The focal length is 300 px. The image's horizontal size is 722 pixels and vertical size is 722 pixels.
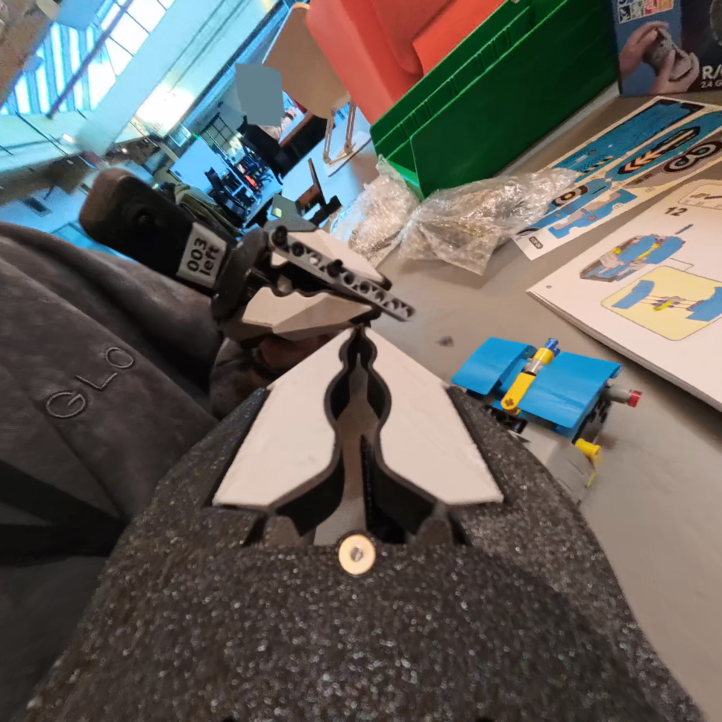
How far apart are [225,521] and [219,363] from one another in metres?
0.333

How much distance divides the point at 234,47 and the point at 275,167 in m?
3.667

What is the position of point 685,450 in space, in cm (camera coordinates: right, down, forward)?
(15.3, 4.2, 14.3)

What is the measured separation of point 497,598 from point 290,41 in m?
1.153

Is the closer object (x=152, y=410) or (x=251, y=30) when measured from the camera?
(x=152, y=410)

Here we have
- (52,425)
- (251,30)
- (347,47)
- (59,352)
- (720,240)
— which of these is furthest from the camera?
(251,30)

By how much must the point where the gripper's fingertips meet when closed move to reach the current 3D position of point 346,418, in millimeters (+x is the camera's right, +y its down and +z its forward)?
(-13, 70, 138)

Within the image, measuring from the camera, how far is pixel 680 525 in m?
0.131

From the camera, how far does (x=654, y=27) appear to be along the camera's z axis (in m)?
0.255

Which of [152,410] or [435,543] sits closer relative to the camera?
[435,543]

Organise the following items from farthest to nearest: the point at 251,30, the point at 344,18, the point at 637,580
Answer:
the point at 251,30
the point at 344,18
the point at 637,580

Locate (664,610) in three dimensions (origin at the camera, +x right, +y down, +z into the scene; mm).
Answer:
(121, 99, 121)

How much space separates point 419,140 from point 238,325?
0.292 m

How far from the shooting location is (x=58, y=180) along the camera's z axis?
4.735 metres

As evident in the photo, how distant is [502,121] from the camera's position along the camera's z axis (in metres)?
0.340

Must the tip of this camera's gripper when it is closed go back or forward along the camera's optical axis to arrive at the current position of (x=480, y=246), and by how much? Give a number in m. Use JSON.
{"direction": "forward", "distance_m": 0.121}

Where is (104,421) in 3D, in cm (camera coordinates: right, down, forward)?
(-20.7, 4.9, 24.5)

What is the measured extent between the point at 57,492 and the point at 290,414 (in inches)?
8.71

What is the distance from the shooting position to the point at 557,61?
314 mm

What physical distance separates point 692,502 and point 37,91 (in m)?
7.068

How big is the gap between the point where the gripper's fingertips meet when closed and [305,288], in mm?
71

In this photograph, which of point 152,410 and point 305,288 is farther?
point 152,410

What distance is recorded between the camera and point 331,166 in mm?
962

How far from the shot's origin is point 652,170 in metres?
0.245

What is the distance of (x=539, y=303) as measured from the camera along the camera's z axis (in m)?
0.236

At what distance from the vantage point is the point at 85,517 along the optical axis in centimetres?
20.4

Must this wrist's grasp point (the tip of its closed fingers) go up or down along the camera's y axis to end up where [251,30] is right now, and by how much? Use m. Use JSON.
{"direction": "up", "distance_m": 4.980}
